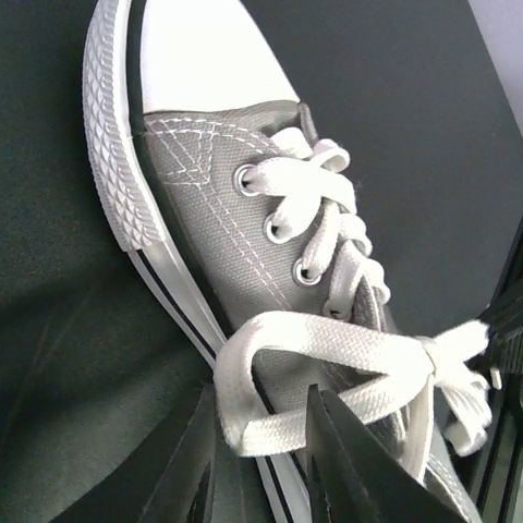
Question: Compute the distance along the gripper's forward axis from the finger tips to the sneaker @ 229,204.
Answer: 4.2 cm

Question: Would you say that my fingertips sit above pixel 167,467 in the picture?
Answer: yes

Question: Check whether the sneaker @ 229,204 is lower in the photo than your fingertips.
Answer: no

